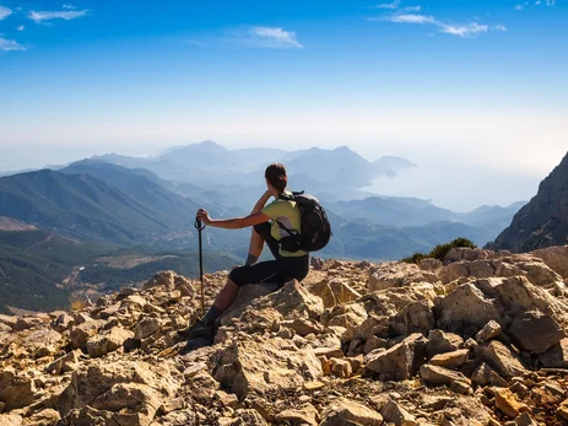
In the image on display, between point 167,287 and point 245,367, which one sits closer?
point 245,367

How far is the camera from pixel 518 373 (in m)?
5.40

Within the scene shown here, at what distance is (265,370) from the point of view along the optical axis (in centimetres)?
559

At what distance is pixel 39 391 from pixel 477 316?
21.5 feet

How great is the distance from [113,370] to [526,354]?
200 inches

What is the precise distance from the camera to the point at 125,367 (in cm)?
532

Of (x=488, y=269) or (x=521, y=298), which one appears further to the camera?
(x=488, y=269)

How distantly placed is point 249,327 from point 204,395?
2.70m

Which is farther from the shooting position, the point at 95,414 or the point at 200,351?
the point at 200,351

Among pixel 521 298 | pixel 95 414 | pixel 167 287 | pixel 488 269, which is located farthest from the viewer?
pixel 167 287

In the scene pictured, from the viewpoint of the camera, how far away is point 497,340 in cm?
595

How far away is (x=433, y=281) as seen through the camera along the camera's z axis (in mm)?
10614

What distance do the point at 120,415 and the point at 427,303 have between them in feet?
15.4

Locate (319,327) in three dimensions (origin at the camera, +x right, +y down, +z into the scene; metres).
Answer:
(0.59, 1.94, 7.72)

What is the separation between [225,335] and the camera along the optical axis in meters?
7.81

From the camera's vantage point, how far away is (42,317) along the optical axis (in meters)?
14.5

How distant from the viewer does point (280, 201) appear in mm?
9252

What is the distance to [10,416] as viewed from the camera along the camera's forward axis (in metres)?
5.32

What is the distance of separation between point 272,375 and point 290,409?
80 cm

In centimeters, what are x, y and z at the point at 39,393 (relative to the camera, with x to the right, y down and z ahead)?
(-364, 269, 659)

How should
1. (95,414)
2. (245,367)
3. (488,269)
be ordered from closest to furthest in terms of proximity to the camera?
(95,414) → (245,367) → (488,269)

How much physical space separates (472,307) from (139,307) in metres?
8.78

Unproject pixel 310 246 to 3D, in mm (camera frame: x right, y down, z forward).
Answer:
(552, 696, 9499)
